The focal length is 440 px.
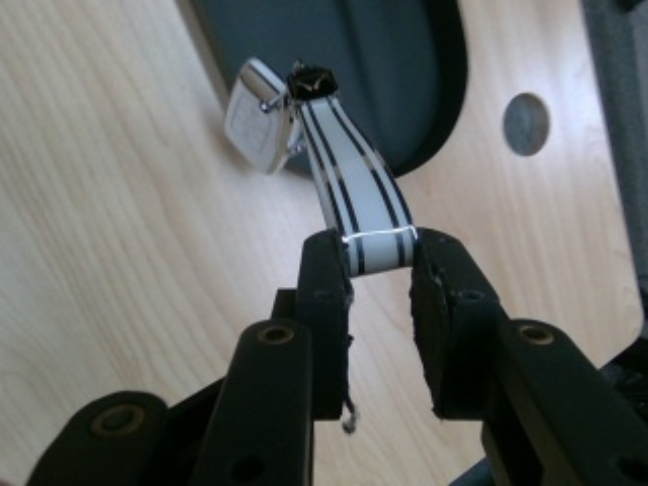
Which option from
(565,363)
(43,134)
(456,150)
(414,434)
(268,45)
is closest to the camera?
(565,363)

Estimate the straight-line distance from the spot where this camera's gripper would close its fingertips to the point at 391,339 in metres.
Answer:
0.226

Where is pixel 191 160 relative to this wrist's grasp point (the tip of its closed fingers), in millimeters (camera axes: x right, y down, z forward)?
(-91, -54, 149)

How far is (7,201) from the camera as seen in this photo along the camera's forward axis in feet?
0.764

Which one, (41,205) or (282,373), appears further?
(41,205)

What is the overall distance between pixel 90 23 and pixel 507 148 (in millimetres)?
289

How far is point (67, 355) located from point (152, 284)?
0.059 metres

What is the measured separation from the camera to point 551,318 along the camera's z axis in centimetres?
38.0

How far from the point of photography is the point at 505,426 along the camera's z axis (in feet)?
0.231

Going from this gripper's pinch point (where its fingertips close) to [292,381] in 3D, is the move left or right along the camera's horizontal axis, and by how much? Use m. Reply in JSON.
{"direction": "left", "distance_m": 0.018}

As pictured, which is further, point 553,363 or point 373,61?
point 373,61

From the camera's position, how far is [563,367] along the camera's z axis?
61mm

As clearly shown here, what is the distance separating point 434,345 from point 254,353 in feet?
0.117

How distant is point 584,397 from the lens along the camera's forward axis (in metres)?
0.055

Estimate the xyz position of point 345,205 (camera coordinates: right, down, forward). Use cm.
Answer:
(0.5, -0.9, 10.5)

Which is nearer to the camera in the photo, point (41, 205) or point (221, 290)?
point (41, 205)

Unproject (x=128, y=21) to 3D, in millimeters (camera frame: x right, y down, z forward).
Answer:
(-105, -119, 240)

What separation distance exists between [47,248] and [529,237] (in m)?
0.340

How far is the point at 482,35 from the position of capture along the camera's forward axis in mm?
317

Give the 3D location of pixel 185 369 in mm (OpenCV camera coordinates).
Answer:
(-85, 78, 276)

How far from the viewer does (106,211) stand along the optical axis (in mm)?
249

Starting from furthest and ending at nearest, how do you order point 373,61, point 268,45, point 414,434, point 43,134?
point 414,434, point 373,61, point 268,45, point 43,134

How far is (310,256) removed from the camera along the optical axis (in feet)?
0.301

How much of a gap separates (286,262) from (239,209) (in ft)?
0.149

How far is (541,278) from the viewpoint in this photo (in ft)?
1.211

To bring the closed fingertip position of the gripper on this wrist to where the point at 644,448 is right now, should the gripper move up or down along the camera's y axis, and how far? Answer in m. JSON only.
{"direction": "down", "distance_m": 0.017}

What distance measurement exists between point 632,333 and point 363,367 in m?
0.297
